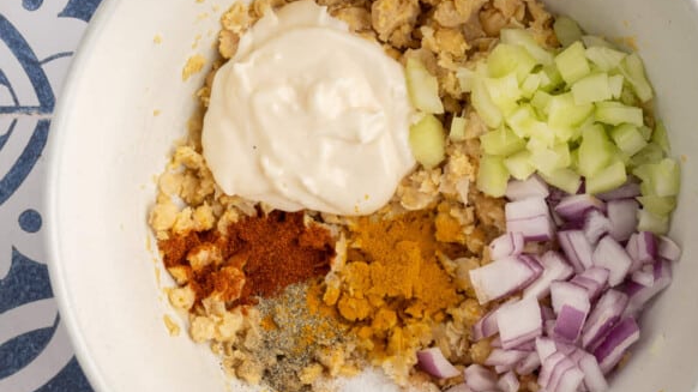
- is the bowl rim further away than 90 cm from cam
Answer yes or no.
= no
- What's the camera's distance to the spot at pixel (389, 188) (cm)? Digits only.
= 48.9
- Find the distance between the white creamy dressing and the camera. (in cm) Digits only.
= 48.0
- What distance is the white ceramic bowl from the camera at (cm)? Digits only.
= 48.7
